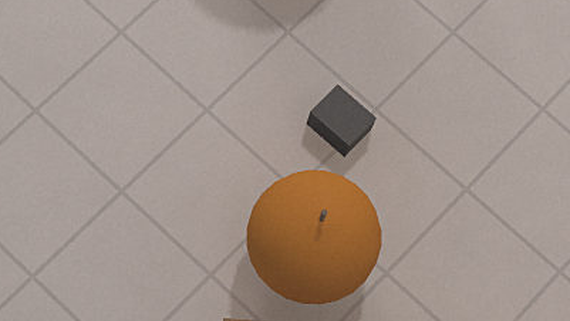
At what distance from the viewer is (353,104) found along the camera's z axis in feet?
2.150

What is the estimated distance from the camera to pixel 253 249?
1.982 feet

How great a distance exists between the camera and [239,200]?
65.0cm

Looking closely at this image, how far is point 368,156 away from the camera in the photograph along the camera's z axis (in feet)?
2.179

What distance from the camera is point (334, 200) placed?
596 millimetres
